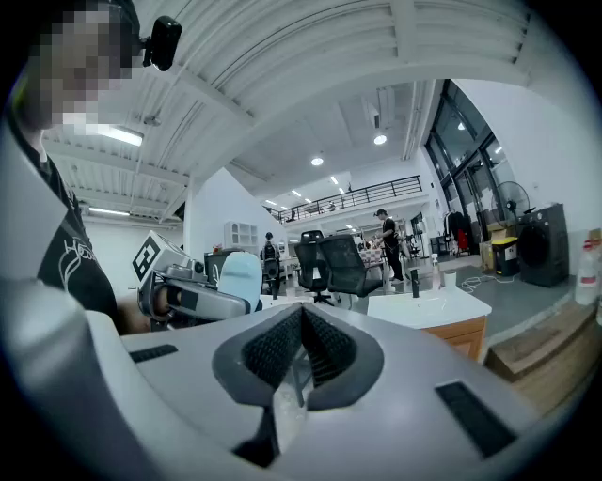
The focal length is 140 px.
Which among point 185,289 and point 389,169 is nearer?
point 185,289

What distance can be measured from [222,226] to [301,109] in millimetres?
3158

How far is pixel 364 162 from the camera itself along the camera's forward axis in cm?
646.0

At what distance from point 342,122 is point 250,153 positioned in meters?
4.255

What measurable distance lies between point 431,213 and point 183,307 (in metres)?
7.453

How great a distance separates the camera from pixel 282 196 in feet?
27.507

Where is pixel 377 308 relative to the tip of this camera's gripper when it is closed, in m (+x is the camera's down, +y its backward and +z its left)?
(0.401, -0.672, -0.477)

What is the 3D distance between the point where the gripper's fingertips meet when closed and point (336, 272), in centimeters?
157.8

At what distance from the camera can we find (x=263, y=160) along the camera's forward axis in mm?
6382

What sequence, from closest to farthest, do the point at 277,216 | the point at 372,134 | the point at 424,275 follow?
the point at 424,275 → the point at 372,134 → the point at 277,216

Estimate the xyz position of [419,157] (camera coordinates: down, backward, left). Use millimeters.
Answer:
(-3380, -4551, -4973)

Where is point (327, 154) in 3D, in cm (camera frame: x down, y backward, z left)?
(-400.5, -630.3, -121.0)

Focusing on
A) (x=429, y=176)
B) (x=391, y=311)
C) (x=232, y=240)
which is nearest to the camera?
(x=391, y=311)

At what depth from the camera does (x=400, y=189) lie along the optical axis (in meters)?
5.618

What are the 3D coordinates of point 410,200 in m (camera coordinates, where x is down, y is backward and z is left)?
(-1.602, -5.318, -4.763)

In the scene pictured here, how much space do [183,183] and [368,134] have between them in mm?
6770

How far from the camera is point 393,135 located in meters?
4.773

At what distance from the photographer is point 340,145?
18.918 ft

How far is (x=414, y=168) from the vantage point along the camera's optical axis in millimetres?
5330

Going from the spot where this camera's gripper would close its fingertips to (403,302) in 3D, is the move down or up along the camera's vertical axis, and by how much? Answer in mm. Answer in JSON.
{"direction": "down", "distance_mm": 359}

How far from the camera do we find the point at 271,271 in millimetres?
3553

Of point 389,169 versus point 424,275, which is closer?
point 424,275

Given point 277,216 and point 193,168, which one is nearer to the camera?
point 193,168

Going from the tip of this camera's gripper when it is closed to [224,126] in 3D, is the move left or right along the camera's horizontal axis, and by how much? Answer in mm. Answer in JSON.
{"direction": "left", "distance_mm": 1070}

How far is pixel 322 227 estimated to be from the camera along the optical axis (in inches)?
304.99

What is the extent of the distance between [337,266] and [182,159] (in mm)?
3083

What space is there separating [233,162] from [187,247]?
566.4 cm
